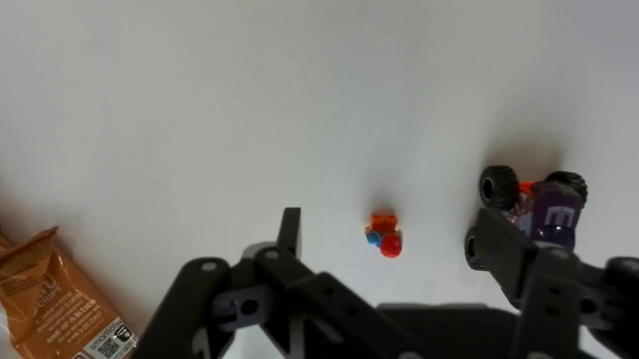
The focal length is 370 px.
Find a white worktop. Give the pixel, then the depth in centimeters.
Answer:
(199, 144), 21.7 centimeters

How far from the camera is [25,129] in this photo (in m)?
0.215

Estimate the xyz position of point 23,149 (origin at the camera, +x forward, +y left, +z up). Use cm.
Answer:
(21.8, 17.7, 2.0)

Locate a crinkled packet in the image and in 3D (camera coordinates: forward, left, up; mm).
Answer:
(62, 299), at (226, 160, -72)

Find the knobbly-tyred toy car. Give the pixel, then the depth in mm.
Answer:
[552,212], 190 mm

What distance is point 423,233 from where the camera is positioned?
236 mm

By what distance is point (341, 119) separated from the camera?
0.215m

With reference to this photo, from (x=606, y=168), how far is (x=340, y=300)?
8.74 inches

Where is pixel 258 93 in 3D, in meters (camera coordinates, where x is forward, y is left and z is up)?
(0.210, 0.036, 0.051)

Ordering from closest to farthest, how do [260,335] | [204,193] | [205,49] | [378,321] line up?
[378,321] → [205,49] → [204,193] → [260,335]

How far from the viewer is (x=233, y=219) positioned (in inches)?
9.11

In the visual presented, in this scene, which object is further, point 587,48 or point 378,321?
point 587,48

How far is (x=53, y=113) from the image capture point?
0.696 feet

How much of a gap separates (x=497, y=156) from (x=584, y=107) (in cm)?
5.5

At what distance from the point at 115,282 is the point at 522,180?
270mm

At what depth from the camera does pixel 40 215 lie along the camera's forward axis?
0.230m

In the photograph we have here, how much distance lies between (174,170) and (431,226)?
6.43 inches

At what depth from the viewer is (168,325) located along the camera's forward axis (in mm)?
87

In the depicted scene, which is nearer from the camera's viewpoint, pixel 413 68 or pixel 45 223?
pixel 413 68

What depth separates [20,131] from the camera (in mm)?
215
